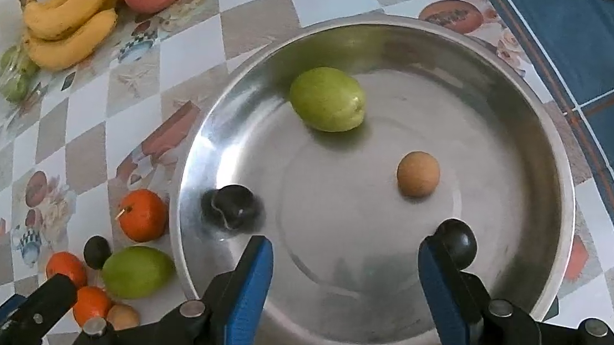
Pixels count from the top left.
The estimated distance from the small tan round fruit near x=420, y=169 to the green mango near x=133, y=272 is 0.194 m.
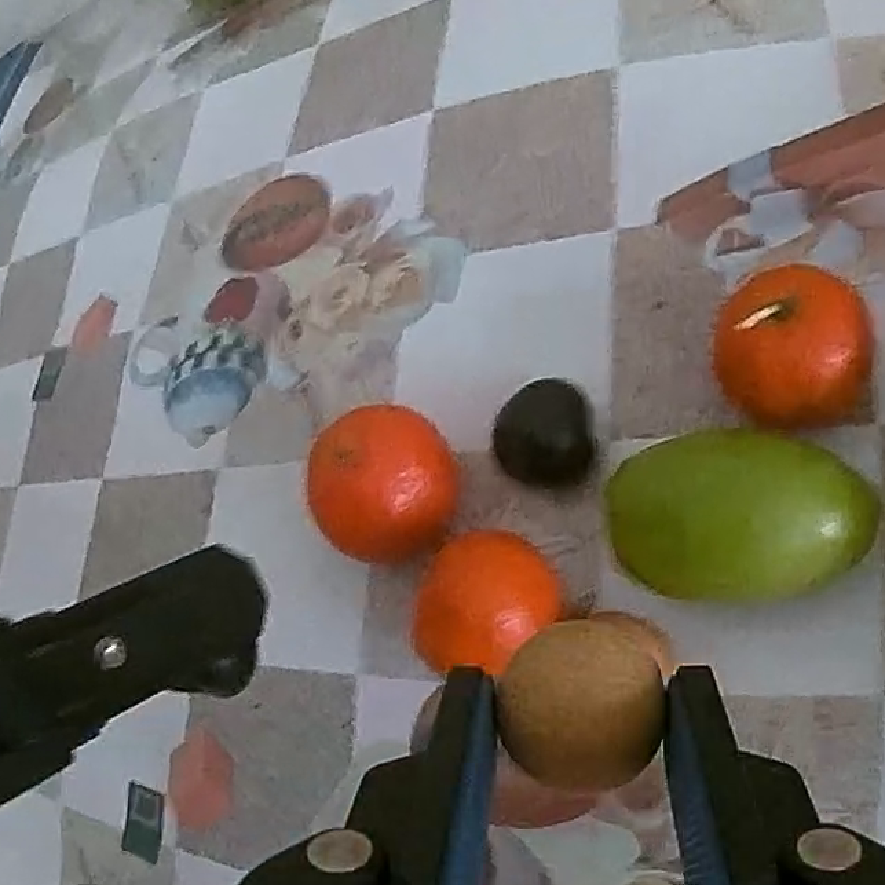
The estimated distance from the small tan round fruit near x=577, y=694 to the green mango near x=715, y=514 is 0.062 m.
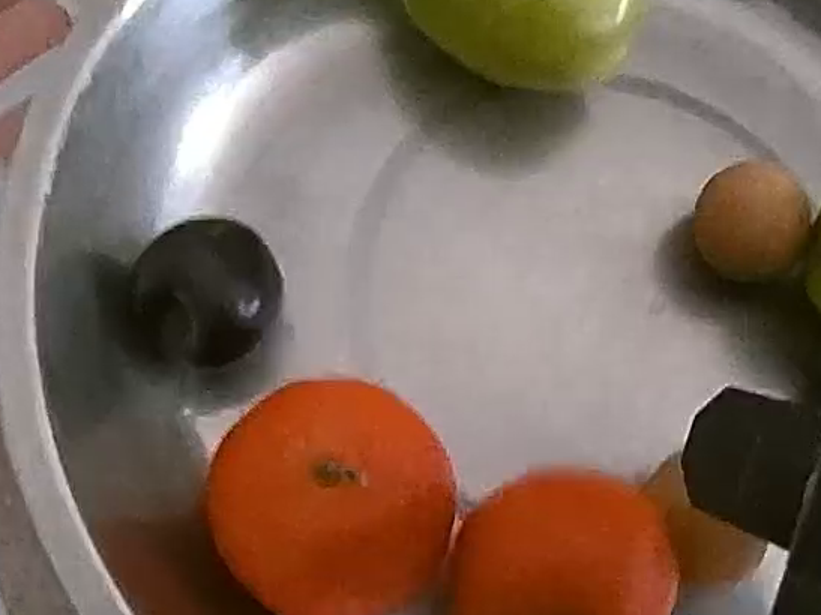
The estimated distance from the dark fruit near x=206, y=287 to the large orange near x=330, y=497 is 0.044 m.
